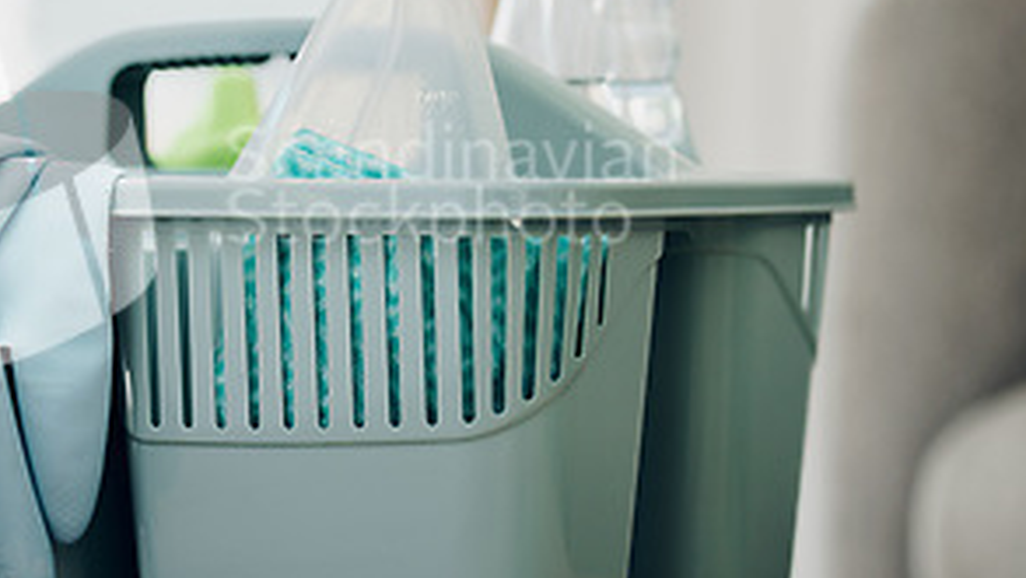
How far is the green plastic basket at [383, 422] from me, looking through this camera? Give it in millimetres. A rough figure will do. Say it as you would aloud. Eight hundred ninety-two millimetres
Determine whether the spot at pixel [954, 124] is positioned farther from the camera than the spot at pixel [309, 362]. Yes
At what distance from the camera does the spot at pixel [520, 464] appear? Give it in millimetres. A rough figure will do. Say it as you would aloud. Eight hundred ninety-one millimetres
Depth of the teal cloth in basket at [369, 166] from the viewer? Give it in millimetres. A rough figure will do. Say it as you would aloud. Nine hundred seven millimetres
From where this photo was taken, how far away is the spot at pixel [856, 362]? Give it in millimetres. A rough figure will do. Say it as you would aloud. One thousand four hundred sixty-three millimetres
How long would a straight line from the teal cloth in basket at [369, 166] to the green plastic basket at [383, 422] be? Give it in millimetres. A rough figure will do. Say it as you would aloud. Eighty-four millimetres
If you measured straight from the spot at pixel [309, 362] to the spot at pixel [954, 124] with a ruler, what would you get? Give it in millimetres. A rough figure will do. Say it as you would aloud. Six hundred fifty-four millimetres
